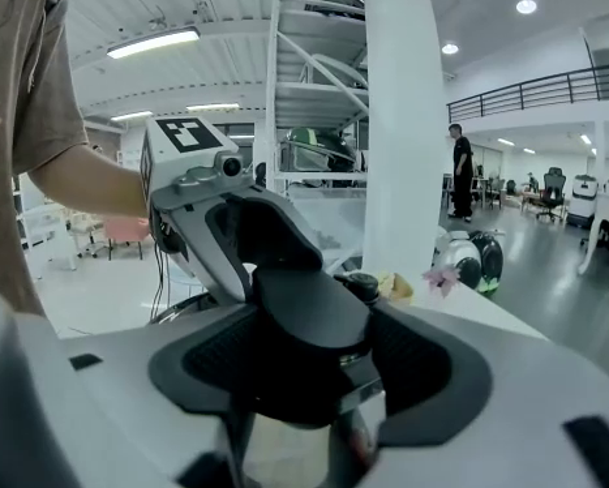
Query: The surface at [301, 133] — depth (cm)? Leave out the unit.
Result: 83.4
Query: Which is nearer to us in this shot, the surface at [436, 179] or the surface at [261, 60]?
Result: surface at [436, 179]
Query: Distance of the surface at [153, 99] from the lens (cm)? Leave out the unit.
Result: 319.1
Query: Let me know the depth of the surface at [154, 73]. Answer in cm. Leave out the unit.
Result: 227.7
